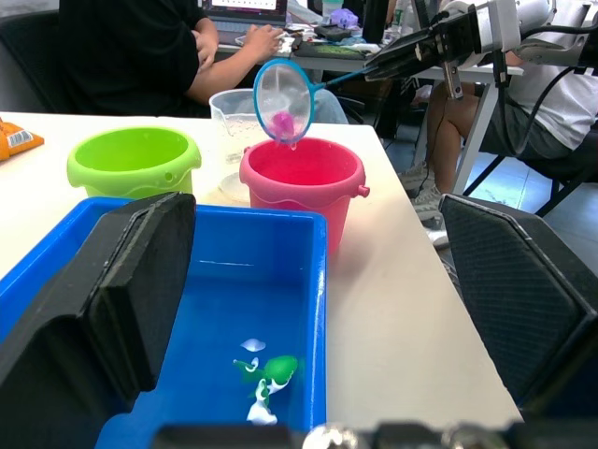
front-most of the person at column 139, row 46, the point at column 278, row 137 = the point at column 278, row 137
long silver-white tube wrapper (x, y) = can't see any long silver-white tube wrapper
